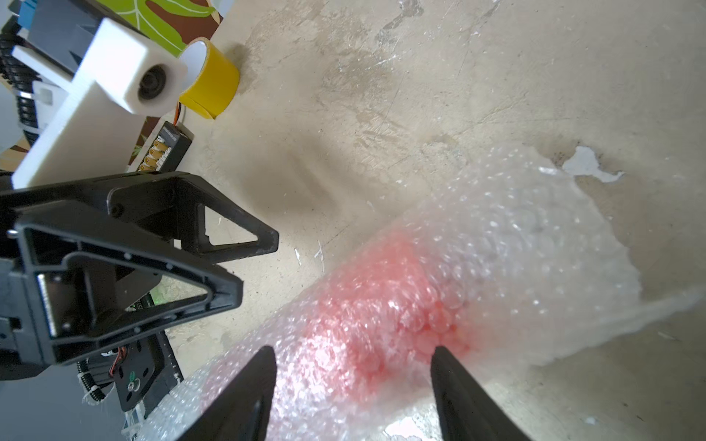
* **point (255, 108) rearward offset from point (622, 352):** 7.8 inches.
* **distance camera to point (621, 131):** 6.5 inches.
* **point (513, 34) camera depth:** 8.3 inches.
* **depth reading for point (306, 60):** 12.4 inches.
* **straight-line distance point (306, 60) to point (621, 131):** 12.3 inches.
